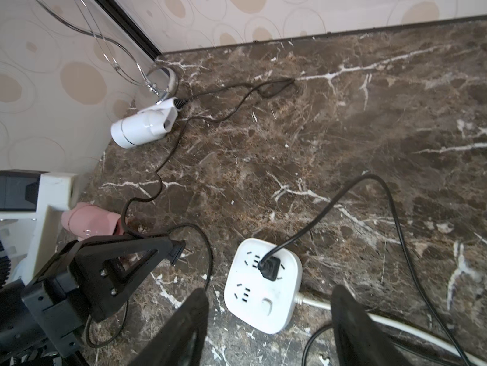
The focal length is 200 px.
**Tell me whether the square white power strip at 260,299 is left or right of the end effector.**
left

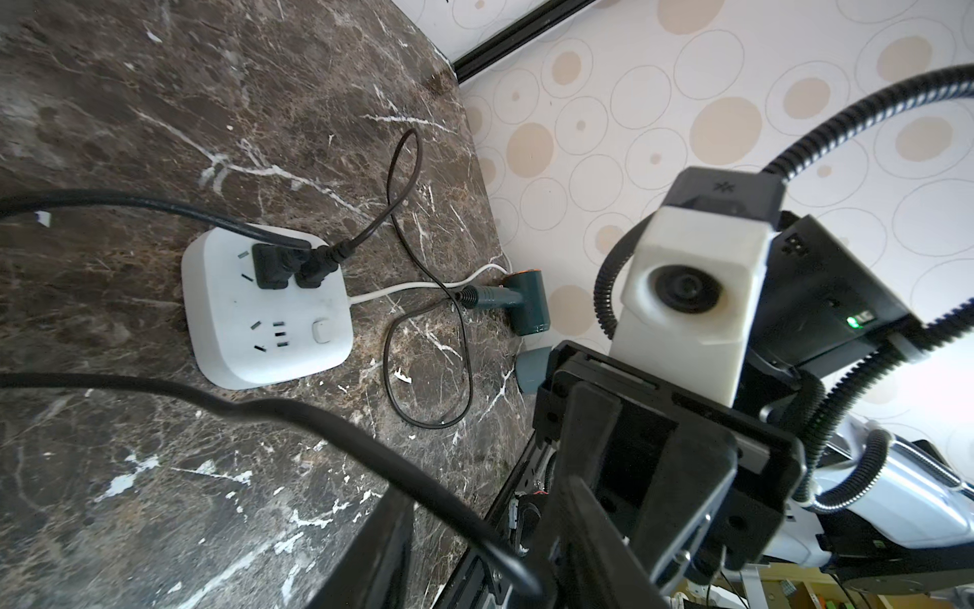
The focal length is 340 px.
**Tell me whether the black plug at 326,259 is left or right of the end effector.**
left

